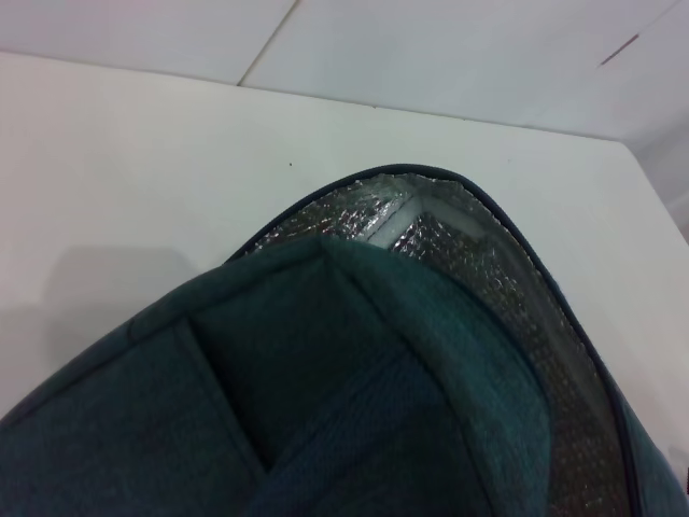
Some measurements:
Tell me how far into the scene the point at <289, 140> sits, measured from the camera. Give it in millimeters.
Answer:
It's 470 millimeters away.
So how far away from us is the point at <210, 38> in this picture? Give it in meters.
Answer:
About 0.412 meters from the camera.
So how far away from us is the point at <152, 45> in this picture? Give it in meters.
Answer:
It's roughly 0.400 meters from the lens.
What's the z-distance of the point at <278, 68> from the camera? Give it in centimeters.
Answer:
It's about 46.4 centimeters away.
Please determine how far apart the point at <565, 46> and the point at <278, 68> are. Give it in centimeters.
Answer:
That's roughly 27.3 centimeters.
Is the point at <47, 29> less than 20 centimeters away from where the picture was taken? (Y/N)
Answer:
N
